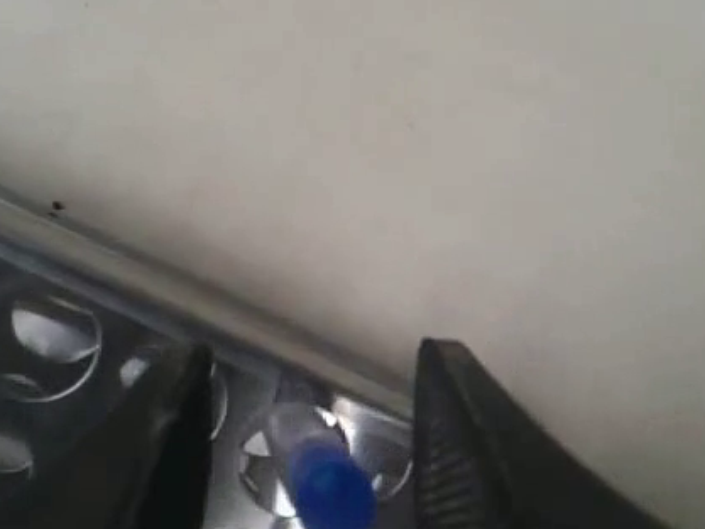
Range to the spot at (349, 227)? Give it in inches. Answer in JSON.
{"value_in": 10.0}
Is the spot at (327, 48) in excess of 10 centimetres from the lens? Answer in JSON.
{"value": true}
